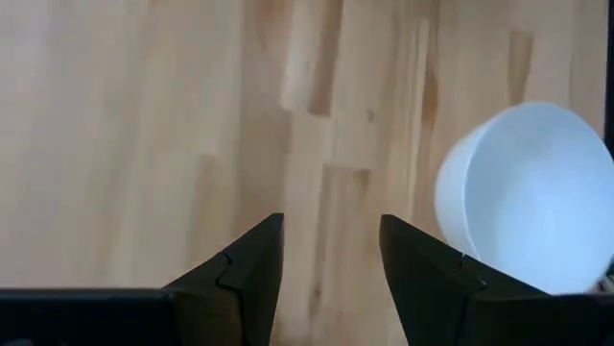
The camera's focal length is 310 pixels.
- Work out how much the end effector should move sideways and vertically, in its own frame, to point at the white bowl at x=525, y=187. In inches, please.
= 8.2 right, then 2.5 down
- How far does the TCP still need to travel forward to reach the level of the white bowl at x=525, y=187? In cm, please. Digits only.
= 19.3
